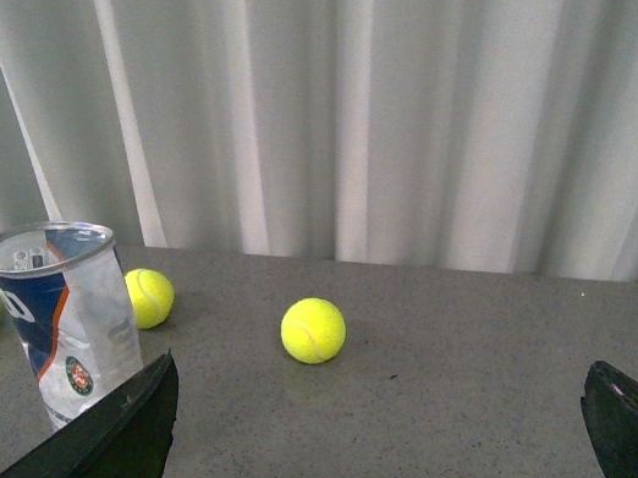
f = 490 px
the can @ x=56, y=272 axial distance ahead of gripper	19.0 cm.
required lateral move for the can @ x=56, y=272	Left.
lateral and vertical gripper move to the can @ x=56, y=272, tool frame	Left: 18.6 cm; down: 9.1 cm.
